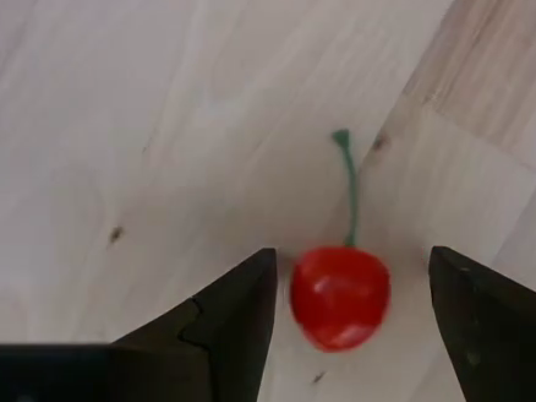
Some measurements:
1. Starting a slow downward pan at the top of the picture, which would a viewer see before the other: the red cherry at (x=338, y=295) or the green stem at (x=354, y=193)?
The green stem.
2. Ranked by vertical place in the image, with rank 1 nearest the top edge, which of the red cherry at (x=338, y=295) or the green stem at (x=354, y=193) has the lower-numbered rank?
The green stem.
